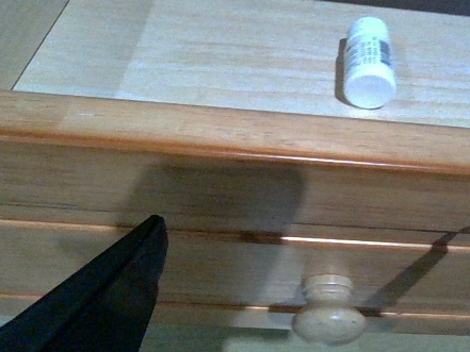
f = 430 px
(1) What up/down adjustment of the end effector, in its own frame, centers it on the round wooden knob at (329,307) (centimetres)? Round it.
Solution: 5 centimeters down
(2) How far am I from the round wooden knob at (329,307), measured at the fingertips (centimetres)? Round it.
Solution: 5 centimeters
